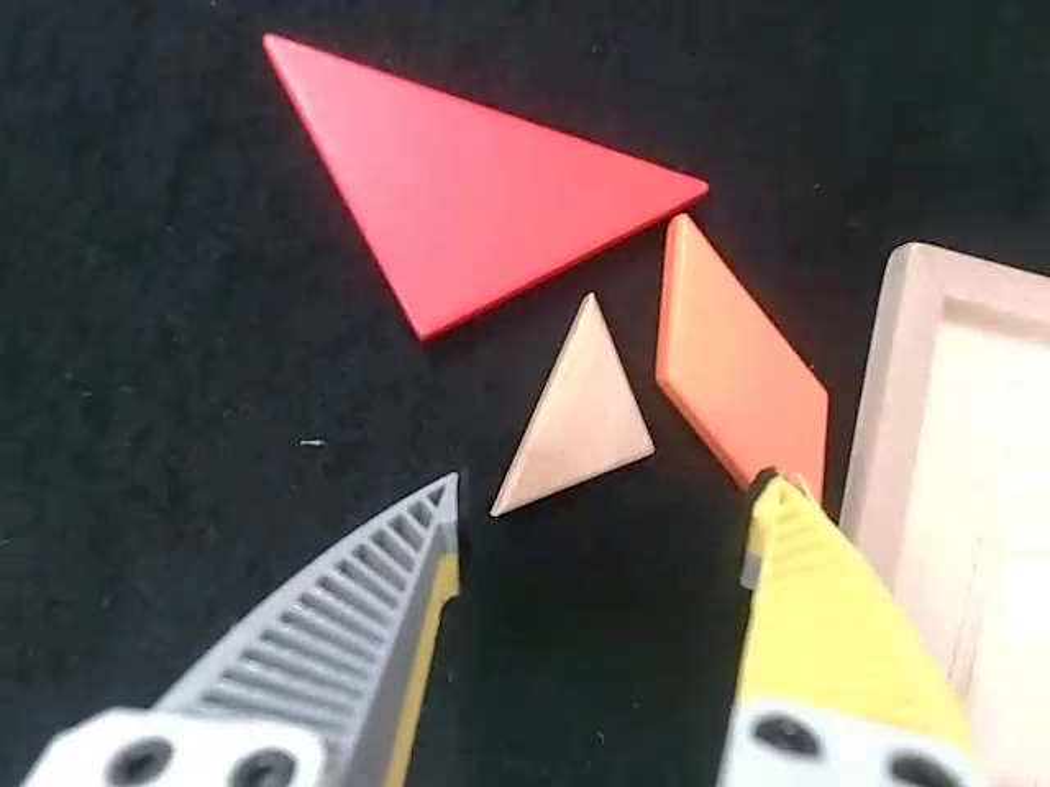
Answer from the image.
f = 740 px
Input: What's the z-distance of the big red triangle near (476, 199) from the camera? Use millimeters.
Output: Its depth is about 155 mm.
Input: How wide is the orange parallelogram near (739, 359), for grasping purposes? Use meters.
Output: roughly 0.028 m
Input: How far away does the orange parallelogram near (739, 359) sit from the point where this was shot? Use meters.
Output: It's roughly 0.159 m from the lens.
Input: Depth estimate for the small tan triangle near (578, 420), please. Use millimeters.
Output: About 154 mm.
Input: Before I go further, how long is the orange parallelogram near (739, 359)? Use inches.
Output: 2.1 in end to end.
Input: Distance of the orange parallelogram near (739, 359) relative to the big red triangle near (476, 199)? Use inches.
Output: About 2.6 in, straight-line.
